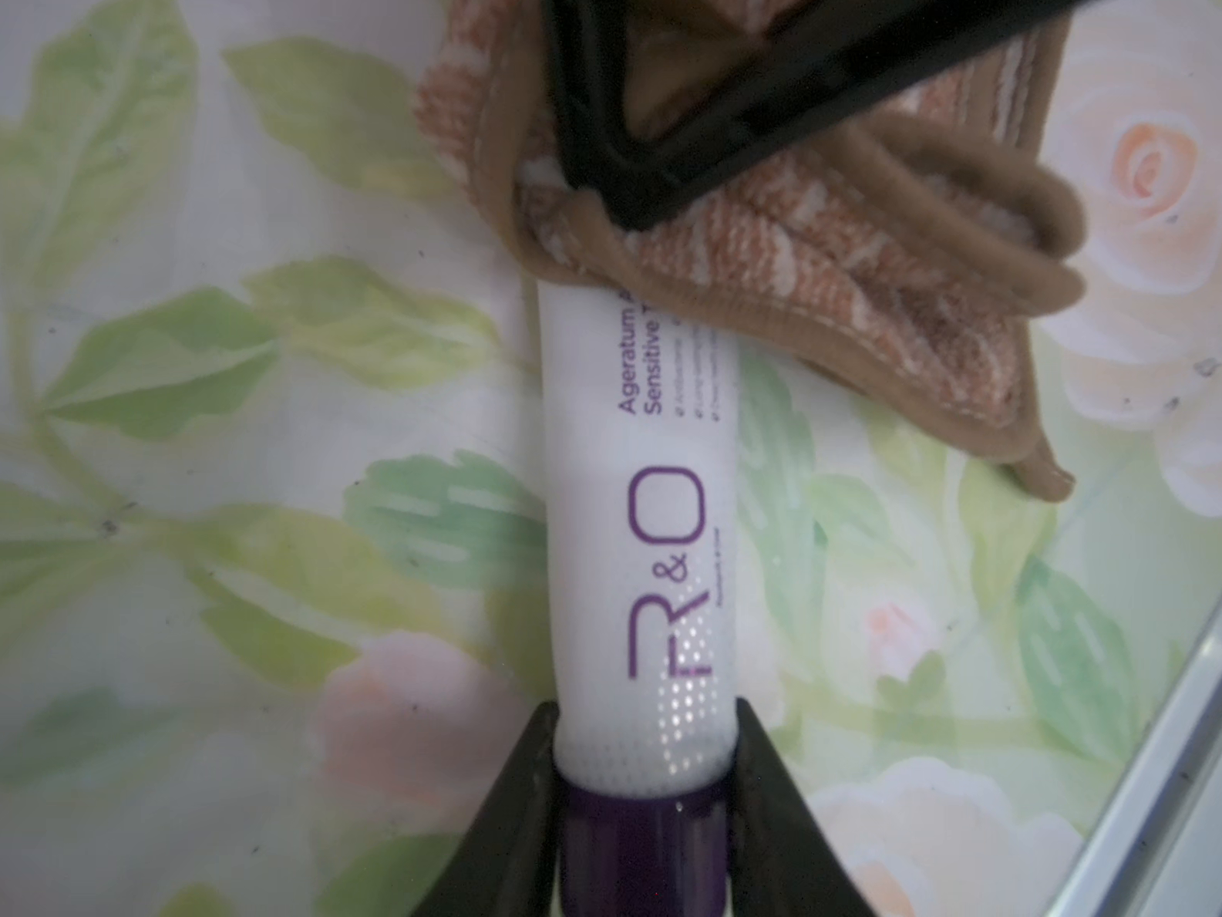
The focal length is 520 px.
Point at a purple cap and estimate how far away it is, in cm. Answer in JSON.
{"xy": [644, 851], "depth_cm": 7.1}
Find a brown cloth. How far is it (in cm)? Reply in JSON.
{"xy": [876, 253], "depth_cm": 8.1}
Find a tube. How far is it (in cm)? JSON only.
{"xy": [640, 369], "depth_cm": 8.5}
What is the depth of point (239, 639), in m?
0.087
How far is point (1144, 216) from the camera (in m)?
0.135
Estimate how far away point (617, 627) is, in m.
0.077
